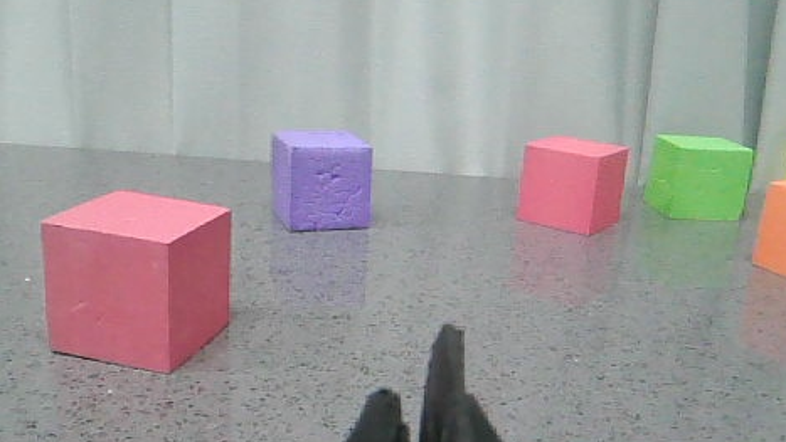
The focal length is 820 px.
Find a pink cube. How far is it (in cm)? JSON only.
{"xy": [135, 263], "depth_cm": 34.9}
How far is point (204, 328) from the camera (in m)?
0.388
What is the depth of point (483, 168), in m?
0.787
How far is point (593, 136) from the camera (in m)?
0.776
